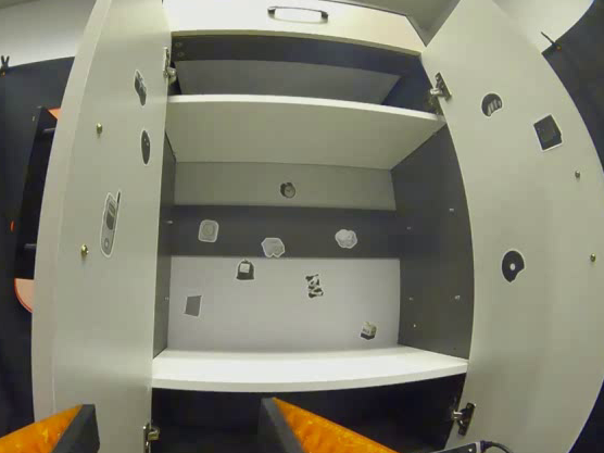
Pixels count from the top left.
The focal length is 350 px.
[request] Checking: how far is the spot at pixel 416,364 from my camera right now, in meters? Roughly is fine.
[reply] 0.50 m
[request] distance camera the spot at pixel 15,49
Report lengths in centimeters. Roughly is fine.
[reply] 108 cm
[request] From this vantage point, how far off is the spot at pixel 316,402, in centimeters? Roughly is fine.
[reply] 66 cm
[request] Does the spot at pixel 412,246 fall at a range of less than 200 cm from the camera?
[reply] yep
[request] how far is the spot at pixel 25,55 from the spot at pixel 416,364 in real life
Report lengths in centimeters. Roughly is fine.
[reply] 194 cm
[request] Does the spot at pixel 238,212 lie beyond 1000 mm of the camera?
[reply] nope
